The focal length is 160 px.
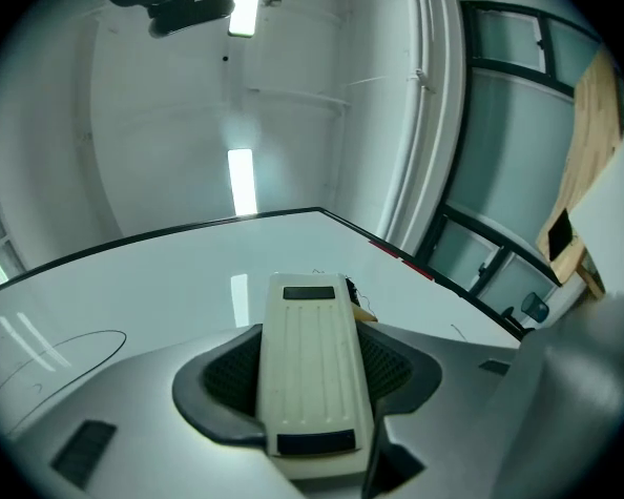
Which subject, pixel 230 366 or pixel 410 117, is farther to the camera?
pixel 410 117

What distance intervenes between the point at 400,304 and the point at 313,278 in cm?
11.5

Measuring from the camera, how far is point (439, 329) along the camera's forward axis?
0.13 m

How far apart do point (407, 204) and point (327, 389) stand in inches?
70.27

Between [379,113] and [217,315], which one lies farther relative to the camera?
[379,113]

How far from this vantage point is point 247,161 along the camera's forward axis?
120.0 cm

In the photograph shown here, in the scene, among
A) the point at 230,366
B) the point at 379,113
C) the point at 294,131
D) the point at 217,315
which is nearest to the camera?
the point at 230,366

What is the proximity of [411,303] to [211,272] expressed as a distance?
0.747 ft

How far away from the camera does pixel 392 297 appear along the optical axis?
165mm

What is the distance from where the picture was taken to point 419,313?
0.15 metres

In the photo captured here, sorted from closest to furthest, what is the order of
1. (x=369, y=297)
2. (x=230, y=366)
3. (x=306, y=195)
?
(x=230, y=366) < (x=369, y=297) < (x=306, y=195)

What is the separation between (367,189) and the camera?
1873 mm

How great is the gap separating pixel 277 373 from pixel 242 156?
1492mm

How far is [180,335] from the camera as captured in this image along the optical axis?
9.3 centimetres

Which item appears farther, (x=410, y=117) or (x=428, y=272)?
(x=410, y=117)

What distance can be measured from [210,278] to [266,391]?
0.418 ft

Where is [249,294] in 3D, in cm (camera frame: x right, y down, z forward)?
(-6.0, 4.4, 14.4)

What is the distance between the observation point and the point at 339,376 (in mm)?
74

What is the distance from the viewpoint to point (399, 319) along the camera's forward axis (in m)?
0.14

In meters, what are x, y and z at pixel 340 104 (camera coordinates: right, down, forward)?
(0.401, -1.923, 1.653)

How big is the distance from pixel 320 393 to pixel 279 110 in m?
2.19

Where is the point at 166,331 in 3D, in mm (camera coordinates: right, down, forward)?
(-117, 67, 92)

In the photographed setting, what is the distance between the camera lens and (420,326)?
13.3 cm
